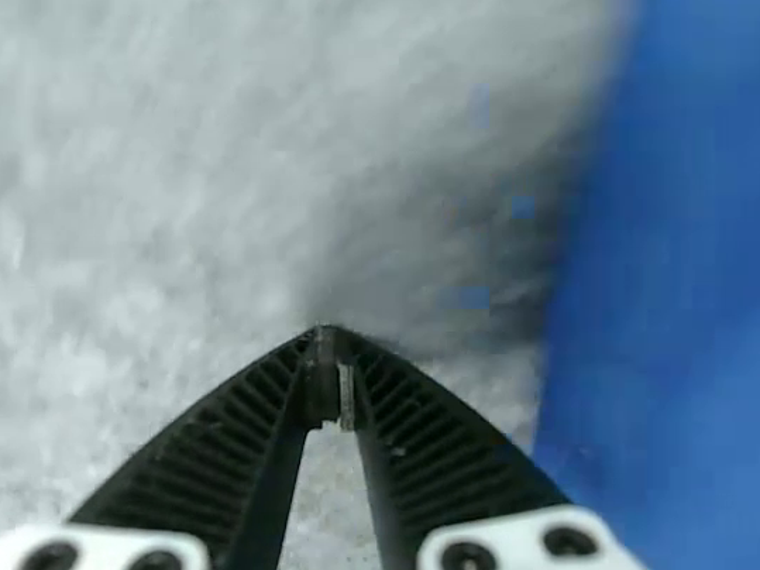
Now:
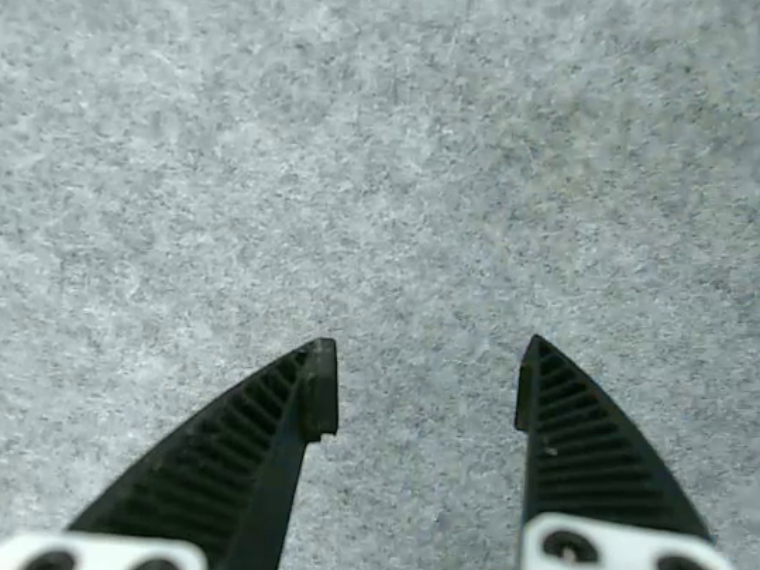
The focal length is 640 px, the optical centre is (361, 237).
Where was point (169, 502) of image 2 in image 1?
on the gripper
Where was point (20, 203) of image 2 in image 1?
out of view
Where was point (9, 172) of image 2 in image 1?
out of view
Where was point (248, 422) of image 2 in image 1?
on the gripper
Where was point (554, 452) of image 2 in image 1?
on the gripper
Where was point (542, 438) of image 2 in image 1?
on the gripper
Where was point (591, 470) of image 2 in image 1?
on the gripper
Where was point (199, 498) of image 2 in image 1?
on the gripper
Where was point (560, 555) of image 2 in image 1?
on the gripper
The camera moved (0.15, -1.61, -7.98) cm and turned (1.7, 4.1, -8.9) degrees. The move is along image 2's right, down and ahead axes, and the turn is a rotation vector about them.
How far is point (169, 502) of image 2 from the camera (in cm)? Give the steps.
Same point in image 1: it moves with the camera, so can't triangulate
Estimated depth ~ 8.5 cm
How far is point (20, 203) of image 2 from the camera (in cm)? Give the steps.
Same point in image 1: out of view, so can't triangulate
Estimated depth ~ 17.2 cm
